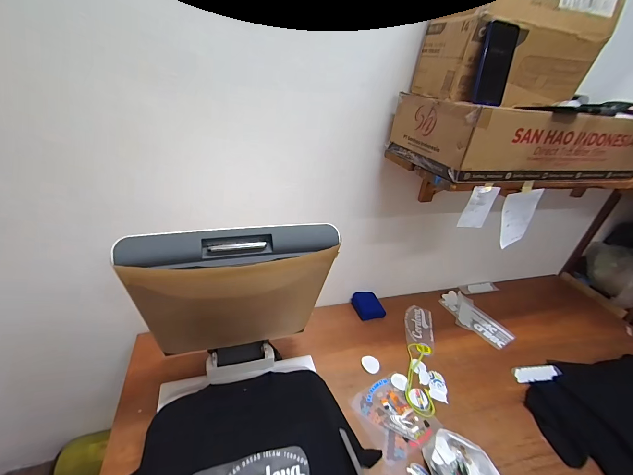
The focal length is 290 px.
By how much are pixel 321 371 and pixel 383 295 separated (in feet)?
1.449

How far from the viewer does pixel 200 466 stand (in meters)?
0.606

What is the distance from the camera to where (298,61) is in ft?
2.777

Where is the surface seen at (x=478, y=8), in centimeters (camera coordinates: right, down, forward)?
(32.6, -46.2, 58.8)

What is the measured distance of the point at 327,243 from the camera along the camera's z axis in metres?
0.598

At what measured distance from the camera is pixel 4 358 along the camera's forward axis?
4.419 feet

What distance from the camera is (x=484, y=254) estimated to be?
127.2cm

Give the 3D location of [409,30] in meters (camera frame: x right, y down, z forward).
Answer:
(0.232, -0.518, 0.727)

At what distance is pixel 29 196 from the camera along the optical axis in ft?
4.363

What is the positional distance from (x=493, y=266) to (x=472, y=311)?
9.15 inches

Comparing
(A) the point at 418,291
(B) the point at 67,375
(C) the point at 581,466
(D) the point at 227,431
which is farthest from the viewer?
(B) the point at 67,375

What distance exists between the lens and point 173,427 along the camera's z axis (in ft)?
2.048

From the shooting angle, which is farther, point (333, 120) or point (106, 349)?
point (106, 349)

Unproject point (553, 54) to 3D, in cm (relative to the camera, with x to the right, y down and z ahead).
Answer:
(52.5, -40.7, 65.1)

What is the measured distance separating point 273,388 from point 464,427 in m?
0.562

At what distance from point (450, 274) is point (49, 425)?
2.027 m

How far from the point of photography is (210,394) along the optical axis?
71.8 centimetres

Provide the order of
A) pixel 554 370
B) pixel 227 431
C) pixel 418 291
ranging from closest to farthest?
pixel 227 431 < pixel 554 370 < pixel 418 291

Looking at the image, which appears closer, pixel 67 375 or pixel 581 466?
pixel 581 466

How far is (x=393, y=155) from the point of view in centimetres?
83.4

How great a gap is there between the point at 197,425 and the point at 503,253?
4.303ft

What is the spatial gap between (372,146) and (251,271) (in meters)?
0.585

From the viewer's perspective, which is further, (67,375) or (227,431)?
(67,375)
